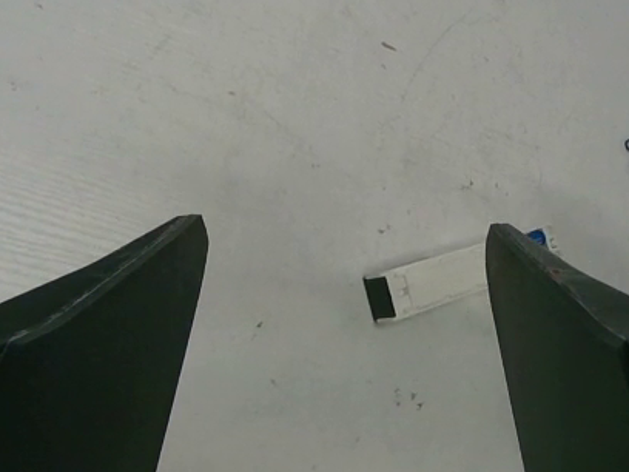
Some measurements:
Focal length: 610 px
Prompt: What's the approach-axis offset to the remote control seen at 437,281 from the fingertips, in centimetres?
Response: about 10.0 centimetres

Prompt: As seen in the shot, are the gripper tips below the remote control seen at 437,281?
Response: no

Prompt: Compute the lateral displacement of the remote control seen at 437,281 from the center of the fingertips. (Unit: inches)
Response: right by 1.9 inches

